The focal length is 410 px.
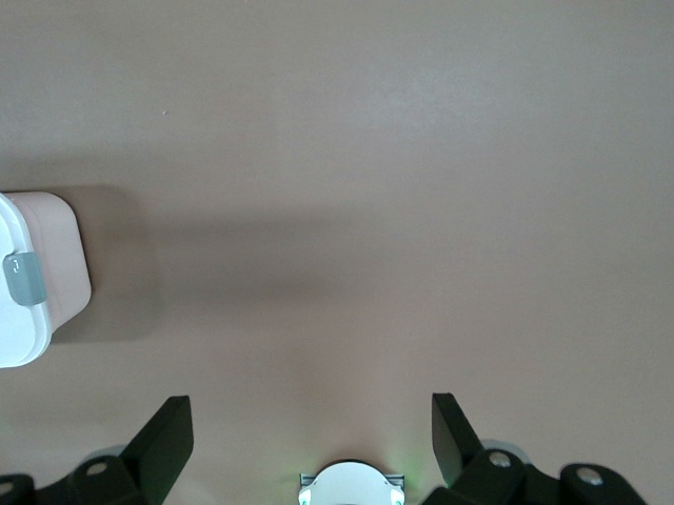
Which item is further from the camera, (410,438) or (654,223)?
(410,438)

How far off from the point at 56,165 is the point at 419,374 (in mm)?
647

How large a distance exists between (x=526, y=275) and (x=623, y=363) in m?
0.226

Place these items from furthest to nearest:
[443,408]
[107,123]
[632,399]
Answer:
[632,399], [107,123], [443,408]

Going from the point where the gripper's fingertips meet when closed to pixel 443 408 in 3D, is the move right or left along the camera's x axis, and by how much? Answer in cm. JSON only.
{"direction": "right", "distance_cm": 4.7}

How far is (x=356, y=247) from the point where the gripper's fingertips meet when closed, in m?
0.459

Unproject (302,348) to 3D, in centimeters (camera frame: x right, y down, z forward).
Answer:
(-6.0, 15.4, 66.3)

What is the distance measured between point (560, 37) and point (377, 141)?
0.899 ft

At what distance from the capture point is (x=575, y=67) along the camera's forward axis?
0.541 metres

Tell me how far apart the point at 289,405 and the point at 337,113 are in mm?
478

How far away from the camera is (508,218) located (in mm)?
596

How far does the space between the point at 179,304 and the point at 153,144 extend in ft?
0.816

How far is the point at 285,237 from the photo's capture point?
2.025ft

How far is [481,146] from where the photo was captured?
57.2cm

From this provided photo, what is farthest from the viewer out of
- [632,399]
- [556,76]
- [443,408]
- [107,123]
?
[632,399]

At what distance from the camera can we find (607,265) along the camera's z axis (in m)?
0.607

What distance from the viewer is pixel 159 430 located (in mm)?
124

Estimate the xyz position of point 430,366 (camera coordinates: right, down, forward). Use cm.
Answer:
(14.7, 18.3, 66.1)

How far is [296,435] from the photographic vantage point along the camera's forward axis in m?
0.705

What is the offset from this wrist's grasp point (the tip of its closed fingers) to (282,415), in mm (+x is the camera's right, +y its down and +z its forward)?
(-86, 216, 532)

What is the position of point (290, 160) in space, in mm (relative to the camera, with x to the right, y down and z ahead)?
(-71, -135, 588)

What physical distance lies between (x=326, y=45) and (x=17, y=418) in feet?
2.692

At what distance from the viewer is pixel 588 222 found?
592mm

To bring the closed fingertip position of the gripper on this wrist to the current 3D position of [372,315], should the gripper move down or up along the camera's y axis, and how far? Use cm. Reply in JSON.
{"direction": "down", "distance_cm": 3.6}

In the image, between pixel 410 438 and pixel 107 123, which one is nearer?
pixel 107 123

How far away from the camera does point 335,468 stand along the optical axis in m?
0.709

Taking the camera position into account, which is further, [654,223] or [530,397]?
[530,397]
